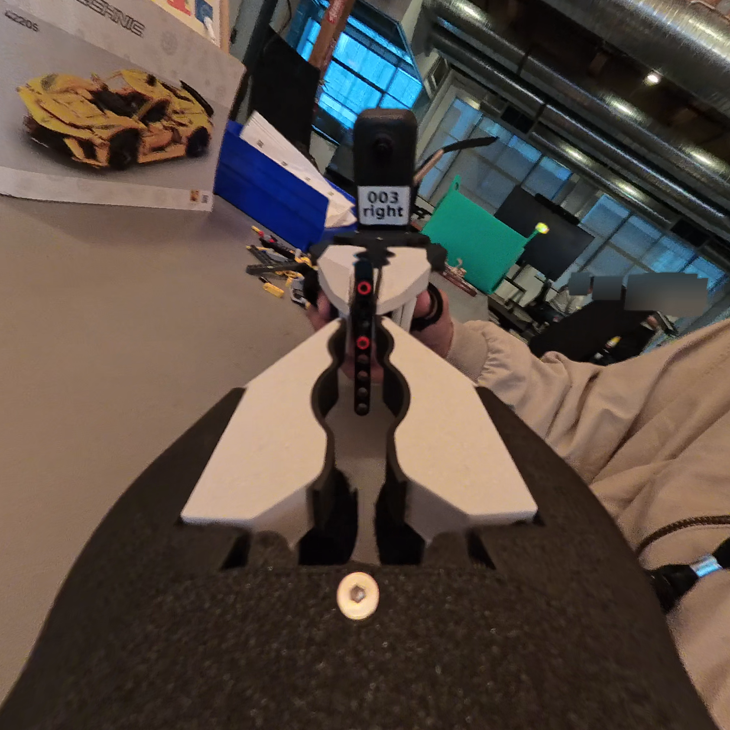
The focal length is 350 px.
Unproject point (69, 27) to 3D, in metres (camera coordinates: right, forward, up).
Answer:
(-0.231, 0.266, 0.267)

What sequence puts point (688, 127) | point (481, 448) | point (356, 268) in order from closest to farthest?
point (481, 448), point (356, 268), point (688, 127)

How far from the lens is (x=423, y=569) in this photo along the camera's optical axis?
0.054 metres

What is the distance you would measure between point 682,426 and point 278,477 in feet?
1.291

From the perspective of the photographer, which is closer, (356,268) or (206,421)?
(206,421)

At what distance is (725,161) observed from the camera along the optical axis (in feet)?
12.908

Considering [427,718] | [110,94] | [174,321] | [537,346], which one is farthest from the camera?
[537,346]

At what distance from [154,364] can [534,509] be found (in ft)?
0.837

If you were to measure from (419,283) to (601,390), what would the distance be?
0.314 meters

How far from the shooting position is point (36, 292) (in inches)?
9.37

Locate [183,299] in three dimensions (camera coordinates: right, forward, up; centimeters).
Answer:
(-16.6, 32.1, 6.2)

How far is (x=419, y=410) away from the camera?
89 millimetres

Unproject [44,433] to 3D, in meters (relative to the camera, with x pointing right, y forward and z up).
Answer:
(-0.159, 0.177, -0.033)

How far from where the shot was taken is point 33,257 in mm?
261

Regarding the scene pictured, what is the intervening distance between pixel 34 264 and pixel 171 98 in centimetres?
25.4

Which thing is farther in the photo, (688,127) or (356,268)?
(688,127)

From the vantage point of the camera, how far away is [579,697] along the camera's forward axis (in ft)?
0.139

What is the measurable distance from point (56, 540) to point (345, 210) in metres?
0.670

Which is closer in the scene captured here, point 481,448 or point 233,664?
point 233,664

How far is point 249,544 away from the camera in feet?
0.205

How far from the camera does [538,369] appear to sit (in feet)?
1.318

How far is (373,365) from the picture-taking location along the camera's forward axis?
0.895 feet

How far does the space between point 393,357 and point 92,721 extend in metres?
0.088
